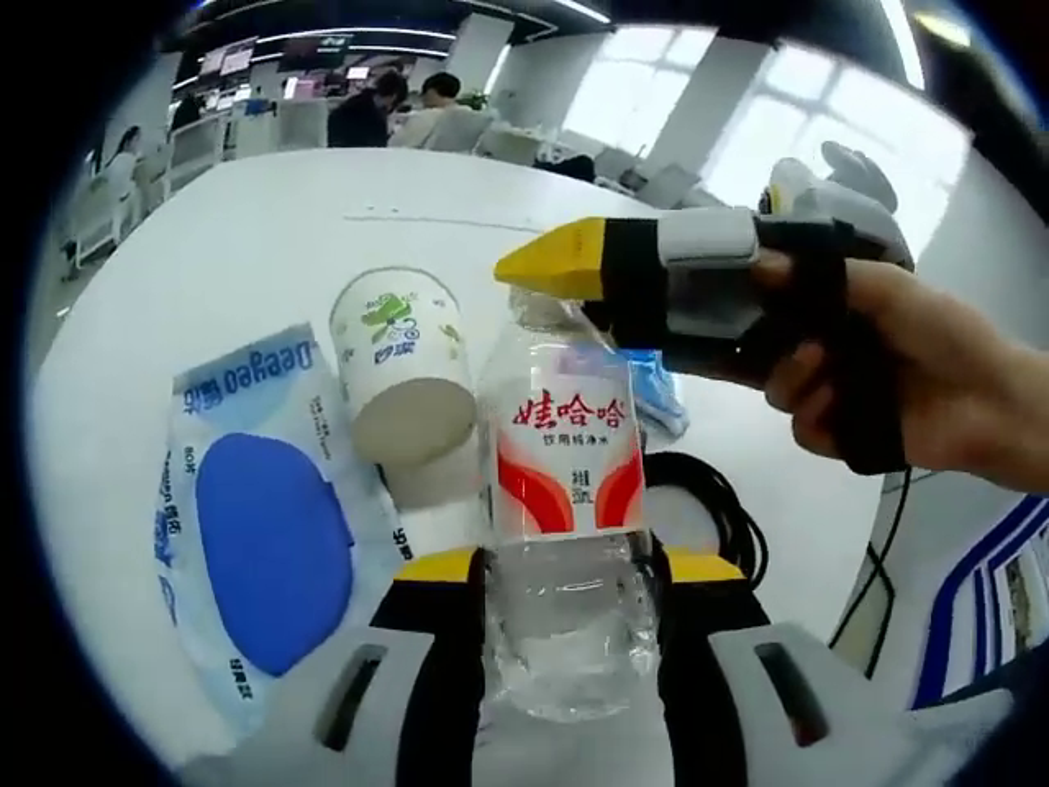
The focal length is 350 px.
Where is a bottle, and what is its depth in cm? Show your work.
Pixel: (541, 458)
Edge pixels: (488, 508), (640, 501)
Apparent size = sqrt((640 - 488)^2 + (508 - 501)^2) = 152 px
True size ≈ 5.0 cm
Depth = focal length * true size / apparent size = 350 * 5.0 / 152 = 11.5 cm
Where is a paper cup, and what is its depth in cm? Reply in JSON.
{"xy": [395, 327], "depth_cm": 12.2}
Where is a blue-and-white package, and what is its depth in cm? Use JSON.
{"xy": [271, 504], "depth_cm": 10.6}
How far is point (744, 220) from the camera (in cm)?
7.7
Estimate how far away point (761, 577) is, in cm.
16.2
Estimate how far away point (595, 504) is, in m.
0.10
